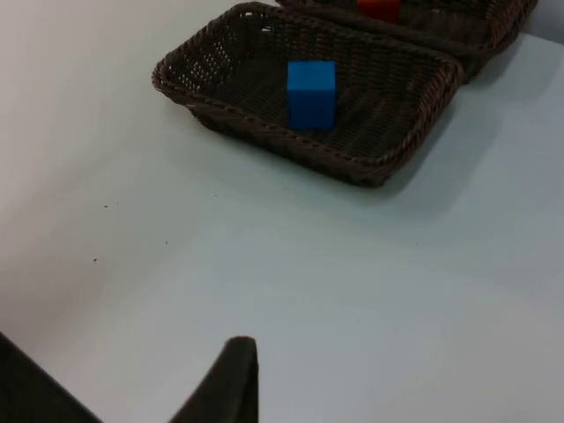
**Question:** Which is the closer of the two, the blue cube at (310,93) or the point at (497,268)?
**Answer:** The point at (497,268) is in front.

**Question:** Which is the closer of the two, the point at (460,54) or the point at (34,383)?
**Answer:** The point at (34,383) is in front.

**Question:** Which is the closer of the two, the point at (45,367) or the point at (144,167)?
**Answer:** The point at (45,367) is in front.

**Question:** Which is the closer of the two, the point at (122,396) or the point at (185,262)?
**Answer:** The point at (122,396) is in front.

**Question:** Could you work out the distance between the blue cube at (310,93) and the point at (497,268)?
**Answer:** Close to 242mm.

